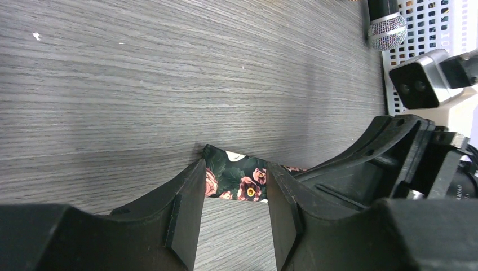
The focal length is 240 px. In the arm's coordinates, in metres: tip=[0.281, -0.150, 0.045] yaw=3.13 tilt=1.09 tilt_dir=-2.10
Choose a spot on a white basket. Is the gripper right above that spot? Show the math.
White basket: at (442, 22)
Spot straight below the gripper: (209, 163)
Gap right in the image ≈ 0.310 m
Gap up in the image ≈ 0.170 m
Image right, in the arm's axes = (cos(yaw), sin(yaw)) = (cos(3.13), sin(3.13)) = (-1.000, 0.012)
Image up, in the arm's axes = (-sin(yaw), cos(yaw)) = (-0.012, -1.000)
Move = gap right · image right + gap up · image up = 0.310 · (-1.000, 0.012) + 0.170 · (-0.012, -1.000) = (-0.312, -0.166) m
Target = tip + move = (0.281, -0.150) + (-0.312, -0.166) = (-0.031, -0.316) m
Length of the move = √((-0.312)² + (-0.166)²) = 0.353 m
Lined up (within 0.02 m)? 0.353 ≥ 0.02, so no
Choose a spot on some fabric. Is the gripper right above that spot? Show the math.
Fabric: at (236, 170)
Spot straight below the gripper: (209, 163)
Gap right in the image ≈ 0.022 m
Gap up in the image ≈ -0.007 m
Image right, in the arm's axes = (cos(yaw), sin(yaw)) = (cos(3.13), sin(3.13)) = (-1.000, 0.012)
Image up, in the arm's axes = (-sin(yaw), cos(yaw)) = (-0.012, -1.000)
Move = gap right · image right + gap up · image up = 0.022 · (-1.000, 0.012) + (-0.007) · (-0.012, -1.000) = (-0.022, 0.007) m
Target = tip + move = (0.281, -0.150) + (-0.022, 0.007) = (0.259, -0.143) m
Length of the move = √((-0.022)² + 0.007²) = 0.023 m
Lined up (within 0.02 m)? 0.023 ≥ 0.02, so no
